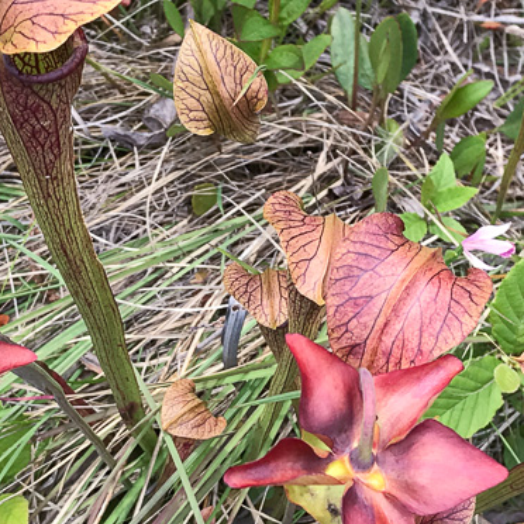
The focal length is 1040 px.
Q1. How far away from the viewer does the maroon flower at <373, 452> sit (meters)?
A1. The z-distance from the camera to the maroon flower at <373, 452> is 0.351 m.

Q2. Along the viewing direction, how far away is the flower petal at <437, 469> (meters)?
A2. From the lens, the flower petal at <437, 469> is about 0.338 m away.

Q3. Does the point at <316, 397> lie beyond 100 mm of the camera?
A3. Yes

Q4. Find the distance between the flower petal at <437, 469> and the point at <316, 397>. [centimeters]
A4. Measured point to point, the flower petal at <437, 469> and the point at <316, 397> are 4.5 cm apart.

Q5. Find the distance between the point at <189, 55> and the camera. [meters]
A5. From the viewpoint of this photo, the point at <189, 55> is 0.447 m away.

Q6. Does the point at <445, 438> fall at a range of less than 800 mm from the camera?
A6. Yes

